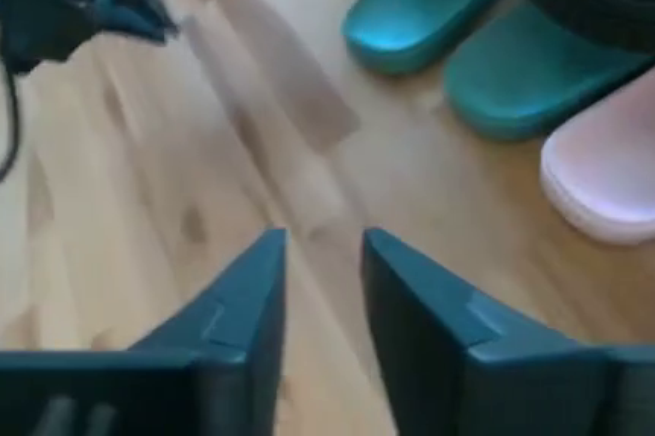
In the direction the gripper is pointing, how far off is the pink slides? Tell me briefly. Around 166 millimeters forward.
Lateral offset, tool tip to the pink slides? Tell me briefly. Probably 199 millimeters right.
